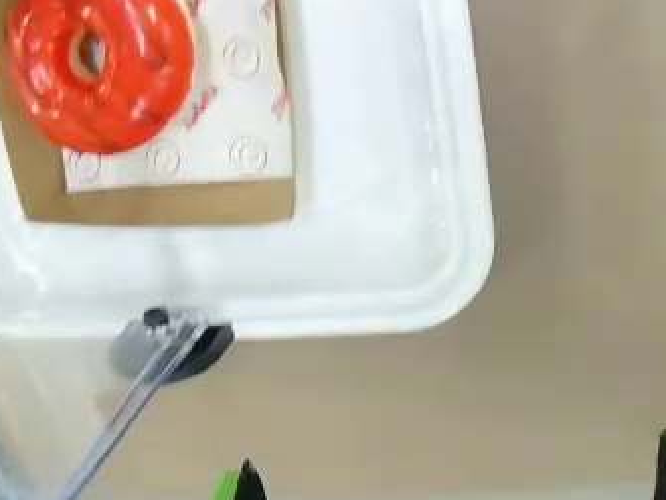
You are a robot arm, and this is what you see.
the surface at (607, 22) to the red donut at (103, 50) straight line (centimetres) ... 21.5
deeper of the red donut at (103, 50) and the surface at (74, 186) ... surface at (74, 186)
3D dist the surface at (289, 36) to the surface at (74, 186) (centimetres) ... 13.8
Distance (the surface at (263, 410), the surface at (396, 85)) (centimetres) ... 20.2
